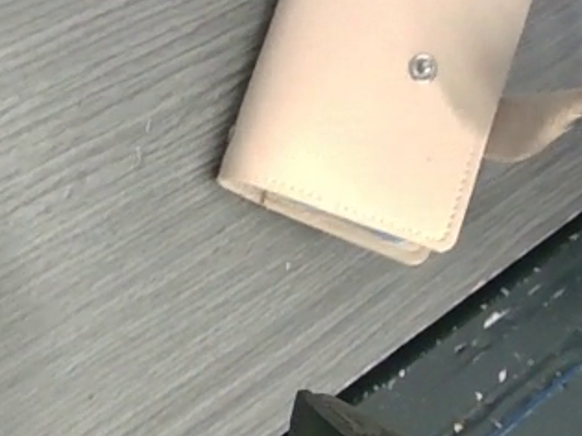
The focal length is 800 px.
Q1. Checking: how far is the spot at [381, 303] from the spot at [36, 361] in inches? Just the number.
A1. 5.8

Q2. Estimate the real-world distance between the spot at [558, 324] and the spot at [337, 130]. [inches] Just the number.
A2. 7.7

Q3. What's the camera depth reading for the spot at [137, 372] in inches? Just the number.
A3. 9.8

